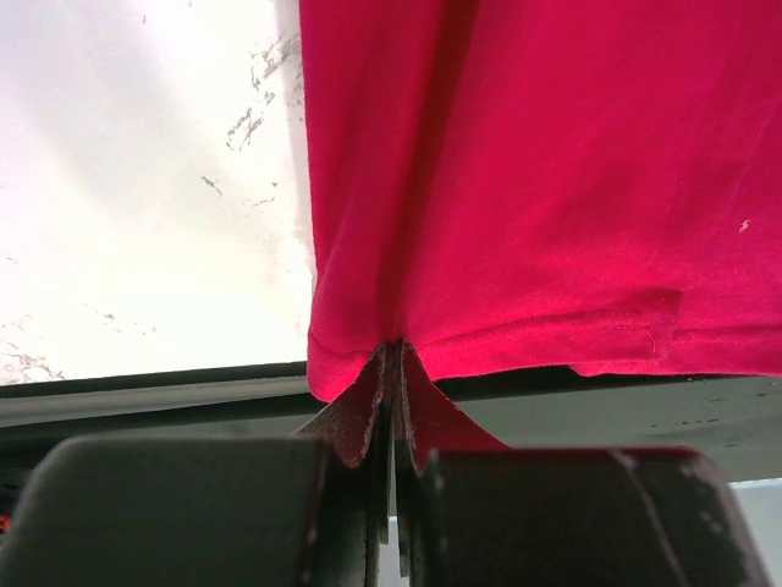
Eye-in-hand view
<question>Compute the distance along the gripper's forward axis from the finger tips to the red cloth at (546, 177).</question>
<answer>0.029 m.</answer>
<question>hmm, the red cloth... left of my hand or right?</question>
<answer>Right.</answer>
